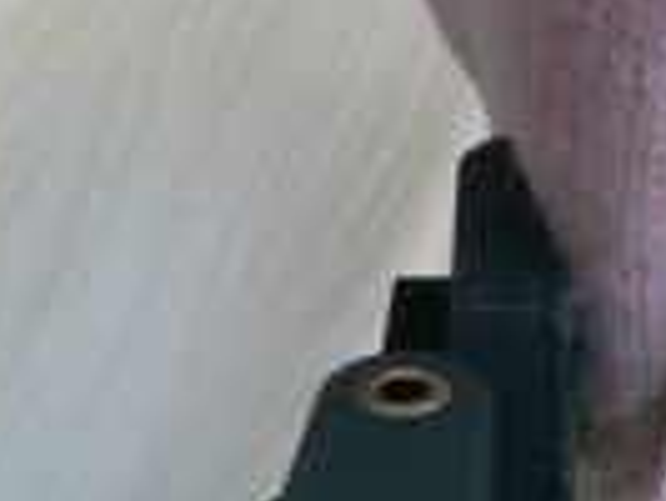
Question: Give me the depth of the spot at (87, 7).
Answer: approx. 17.7in

Question: Which is at a greater distance from the camera, the spot at (523, 343) or the spot at (307, 17)?
Answer: the spot at (307, 17)

Question: For this image, determine the depth of the spot at (343, 478).
Answer: approx. 2.6in

Question: what depth is the spot at (478, 328) at
Answer: approx. 3.1in

Question: How far does the spot at (87, 7) sit from the spot at (478, 328)?
Answer: approx. 15.7in

Question: the camera and the spot at (488, 288) more than 2in apart? (yes/no)
Answer: yes

Question: The spot at (428, 237) — depth?
Answer: approx. 15.6in

